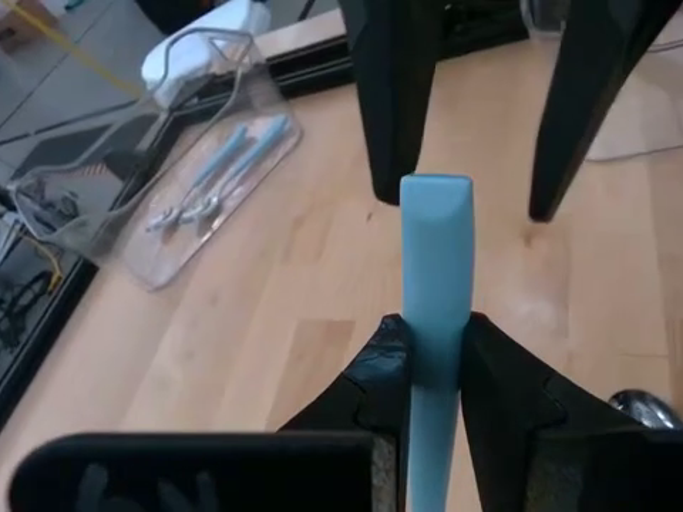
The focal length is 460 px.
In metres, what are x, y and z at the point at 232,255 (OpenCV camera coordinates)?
(-0.100, -0.001, 0.439)

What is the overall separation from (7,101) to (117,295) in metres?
4.883

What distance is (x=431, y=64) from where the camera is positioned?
0.129m

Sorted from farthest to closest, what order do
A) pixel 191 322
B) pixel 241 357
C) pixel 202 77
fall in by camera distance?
pixel 202 77
pixel 191 322
pixel 241 357

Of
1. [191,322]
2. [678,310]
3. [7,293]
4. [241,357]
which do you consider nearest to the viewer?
[678,310]

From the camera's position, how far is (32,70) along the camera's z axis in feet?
14.877

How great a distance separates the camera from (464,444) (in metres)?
0.242

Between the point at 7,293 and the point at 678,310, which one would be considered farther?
the point at 7,293

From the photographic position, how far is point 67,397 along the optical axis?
0.435 m

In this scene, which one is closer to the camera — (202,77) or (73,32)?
(202,77)

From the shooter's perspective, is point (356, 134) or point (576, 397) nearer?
point (576, 397)

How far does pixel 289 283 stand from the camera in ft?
1.246

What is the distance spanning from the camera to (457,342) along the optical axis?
9.3 centimetres

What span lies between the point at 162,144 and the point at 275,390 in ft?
1.387

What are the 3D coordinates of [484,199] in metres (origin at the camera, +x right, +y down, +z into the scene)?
(0.105, -0.041, 0.331)

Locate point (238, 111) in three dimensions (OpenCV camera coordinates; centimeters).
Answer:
(-9.7, -13.7, 44.9)

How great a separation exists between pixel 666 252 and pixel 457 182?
225 mm

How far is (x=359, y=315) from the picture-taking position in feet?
1.071

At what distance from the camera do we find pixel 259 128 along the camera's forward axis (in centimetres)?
47.3

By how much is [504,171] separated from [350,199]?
0.133m

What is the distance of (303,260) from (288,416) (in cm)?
12.9

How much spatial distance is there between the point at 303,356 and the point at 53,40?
574.3 cm

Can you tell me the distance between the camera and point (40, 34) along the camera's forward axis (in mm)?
4992
